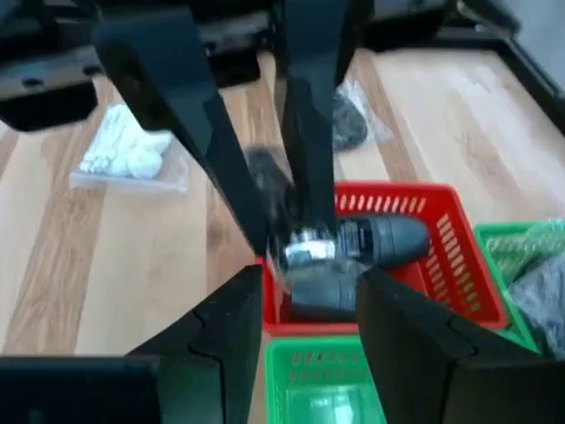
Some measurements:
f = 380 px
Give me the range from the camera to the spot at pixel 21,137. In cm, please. 35.5 cm
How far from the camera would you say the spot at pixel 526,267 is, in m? 0.271 m
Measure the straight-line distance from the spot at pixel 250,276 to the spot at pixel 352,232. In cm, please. 19.3 cm
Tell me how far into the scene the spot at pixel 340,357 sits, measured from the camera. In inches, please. 8.8 in
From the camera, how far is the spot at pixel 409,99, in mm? 452 mm
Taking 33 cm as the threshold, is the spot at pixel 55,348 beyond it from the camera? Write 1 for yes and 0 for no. 0
